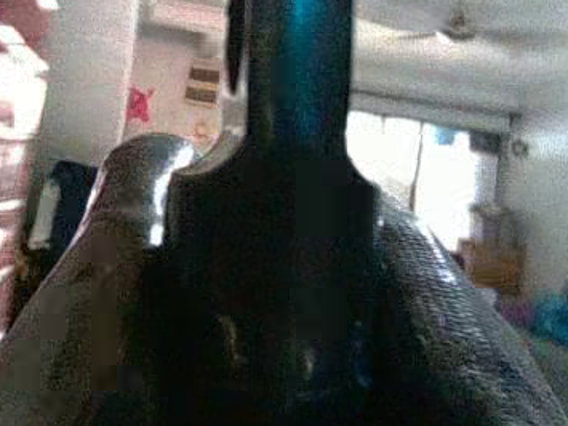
How far does the spot at pixel 55,290 lie from the point of view of this shot (m)? 0.066 m
What distance separates the spot at pixel 292,245 from the spot at pixel 55,290 (m)? 0.026 m
How far away from the viewer does the spot at pixel 407,247 sit (m)? 0.070 m
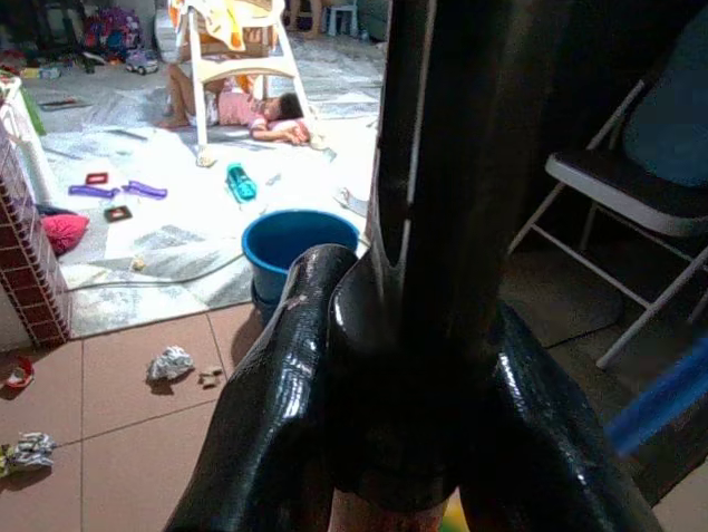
How far does the folding chair near 632,200 lie from the point of view of this shot (m)? 0.924 m
What distance separates the spot at pixel 120,283 from the folding chair near 632,200 (m)? 1.228 m
How far away from the viewer does the spot at pixel 614,195 sit (m)? 0.960 m
